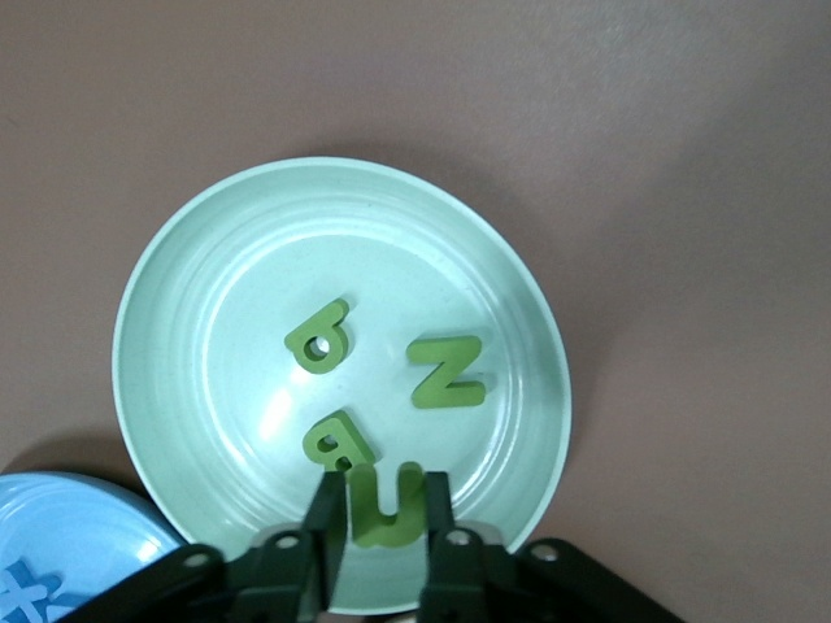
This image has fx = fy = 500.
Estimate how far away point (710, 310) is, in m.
0.20
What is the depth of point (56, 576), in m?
0.28
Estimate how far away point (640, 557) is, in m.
0.23
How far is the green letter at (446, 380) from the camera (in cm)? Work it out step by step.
Actual size ≈ 3.0 cm
Edge pixels: (443, 339), (449, 406)
Size in pixels = √((449 - 443)² + (406 - 339)²) = 67 px
Distance = focal length · actual size / size in pixels = 500 · 3.0 / 67 = 22.4 cm
